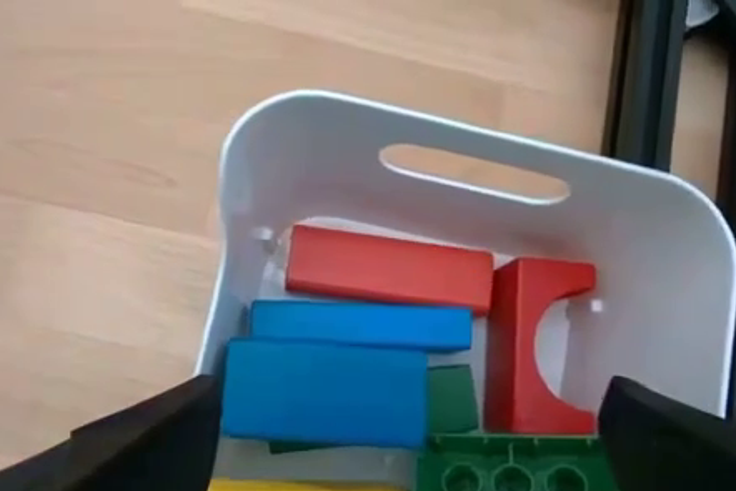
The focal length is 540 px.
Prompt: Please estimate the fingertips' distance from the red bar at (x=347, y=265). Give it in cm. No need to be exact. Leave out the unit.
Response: 9

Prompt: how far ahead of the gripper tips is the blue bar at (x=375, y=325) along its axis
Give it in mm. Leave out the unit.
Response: 73

